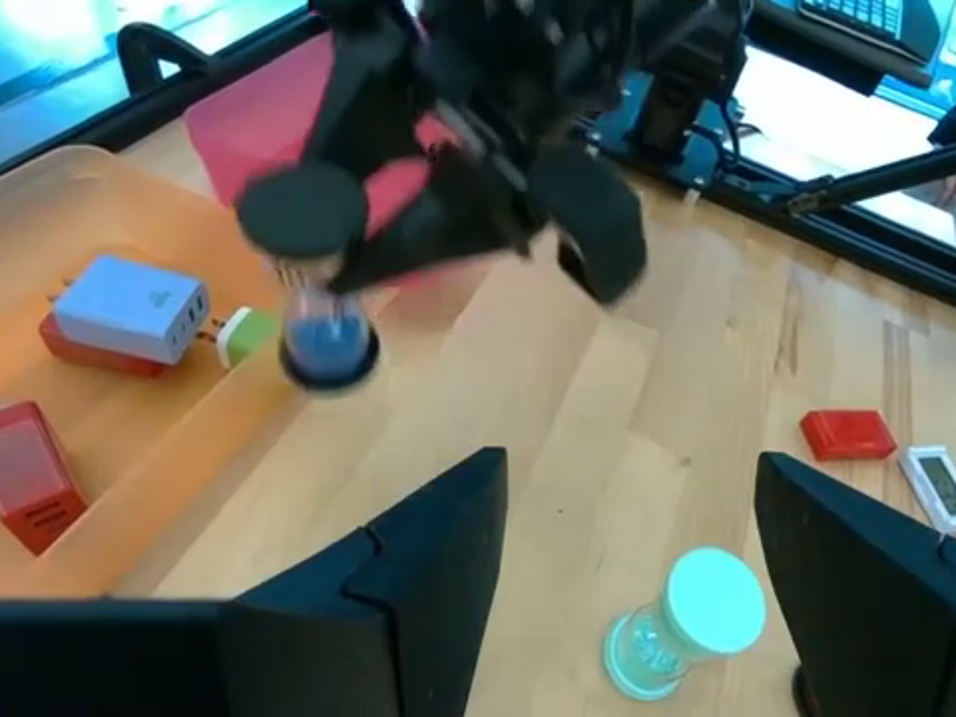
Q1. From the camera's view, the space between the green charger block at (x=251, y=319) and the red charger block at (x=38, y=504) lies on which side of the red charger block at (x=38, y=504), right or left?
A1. right

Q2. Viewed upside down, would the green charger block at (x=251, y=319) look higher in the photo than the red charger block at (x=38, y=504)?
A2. no

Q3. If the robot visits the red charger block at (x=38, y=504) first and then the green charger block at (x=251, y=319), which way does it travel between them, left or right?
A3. right

